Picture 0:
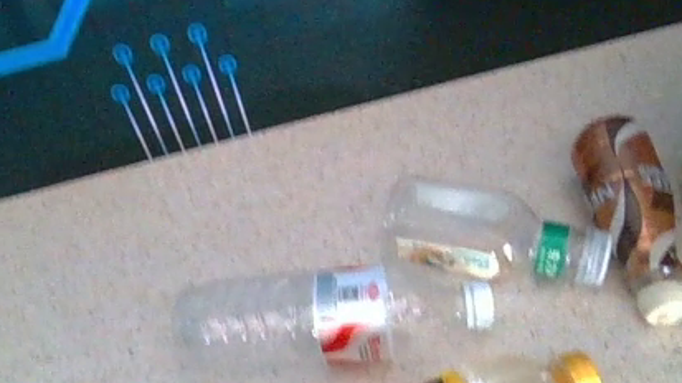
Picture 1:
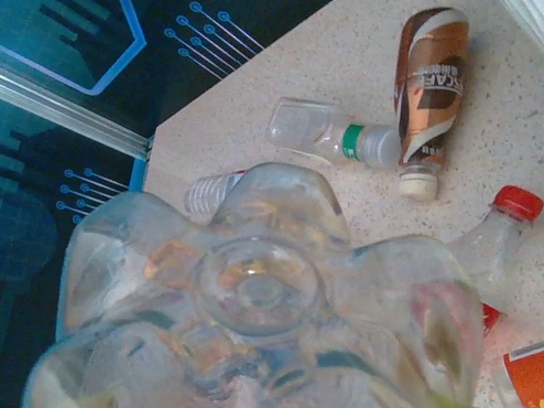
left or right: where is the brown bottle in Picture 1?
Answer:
right
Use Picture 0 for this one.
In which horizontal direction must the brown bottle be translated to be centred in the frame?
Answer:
left
